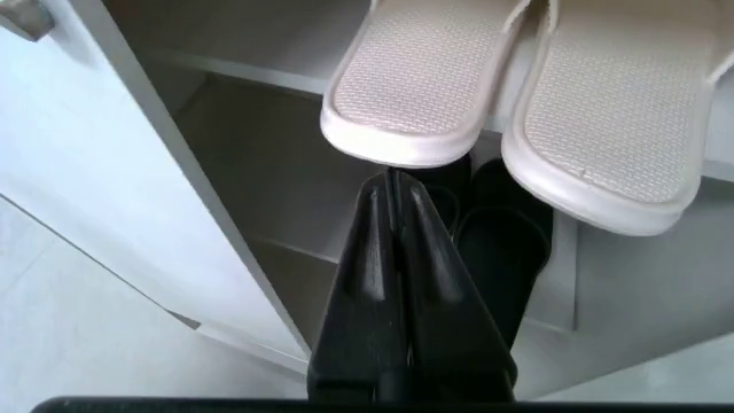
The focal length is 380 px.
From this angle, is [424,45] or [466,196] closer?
[424,45]

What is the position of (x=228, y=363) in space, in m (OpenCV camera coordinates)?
(-0.270, 0.315, 0.741)

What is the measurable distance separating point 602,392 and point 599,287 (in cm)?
10.0

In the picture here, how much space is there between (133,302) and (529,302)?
811 mm

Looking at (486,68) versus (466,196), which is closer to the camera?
(486,68)

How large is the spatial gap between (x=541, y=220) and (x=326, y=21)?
0.933 feet

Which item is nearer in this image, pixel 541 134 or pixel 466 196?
pixel 541 134

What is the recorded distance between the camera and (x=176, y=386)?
725mm

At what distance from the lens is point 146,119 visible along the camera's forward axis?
176 mm

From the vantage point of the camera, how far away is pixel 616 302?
29.3cm

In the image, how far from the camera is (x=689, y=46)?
166 millimetres

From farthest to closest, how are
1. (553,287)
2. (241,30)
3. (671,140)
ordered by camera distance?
(553,287)
(241,30)
(671,140)

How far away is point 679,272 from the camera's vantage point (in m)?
0.225

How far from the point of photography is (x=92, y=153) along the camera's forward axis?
0.739 ft

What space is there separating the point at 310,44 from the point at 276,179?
0.260m

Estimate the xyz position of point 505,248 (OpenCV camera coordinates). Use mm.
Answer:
(143, 45, 384)

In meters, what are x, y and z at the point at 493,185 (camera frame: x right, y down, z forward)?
(0.141, -0.021, 0.412)

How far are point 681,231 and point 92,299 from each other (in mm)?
1016

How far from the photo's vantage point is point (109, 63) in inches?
5.92

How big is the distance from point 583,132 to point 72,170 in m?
0.309

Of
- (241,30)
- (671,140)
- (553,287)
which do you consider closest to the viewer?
(671,140)

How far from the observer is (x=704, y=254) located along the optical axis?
208 millimetres

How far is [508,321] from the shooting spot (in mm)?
354
